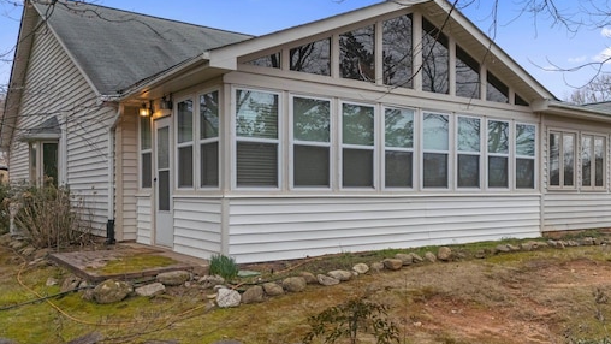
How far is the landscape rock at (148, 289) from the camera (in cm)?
517.2
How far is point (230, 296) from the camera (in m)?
4.86
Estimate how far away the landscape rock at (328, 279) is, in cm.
568.9
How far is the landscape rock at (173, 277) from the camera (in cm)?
546.7
